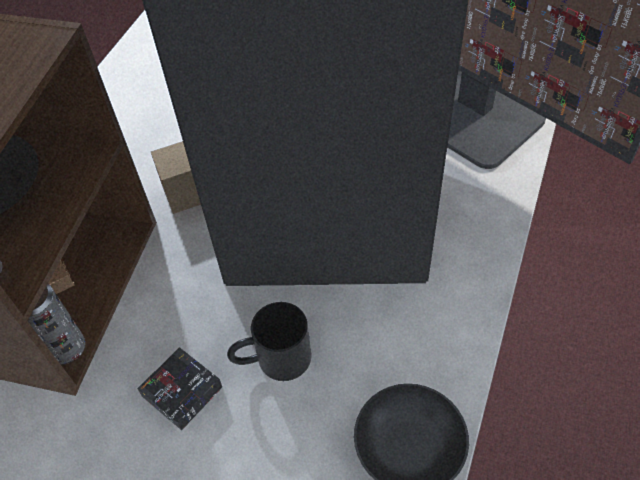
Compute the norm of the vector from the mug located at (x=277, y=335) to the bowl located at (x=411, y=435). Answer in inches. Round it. 9 in
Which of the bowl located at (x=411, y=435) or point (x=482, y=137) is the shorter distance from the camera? the bowl located at (x=411, y=435)
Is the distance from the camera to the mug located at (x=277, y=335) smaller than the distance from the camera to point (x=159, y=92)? yes
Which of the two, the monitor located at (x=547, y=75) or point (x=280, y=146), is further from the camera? the monitor located at (x=547, y=75)
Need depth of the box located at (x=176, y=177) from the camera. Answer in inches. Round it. 41 in
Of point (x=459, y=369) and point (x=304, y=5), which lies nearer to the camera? point (x=304, y=5)
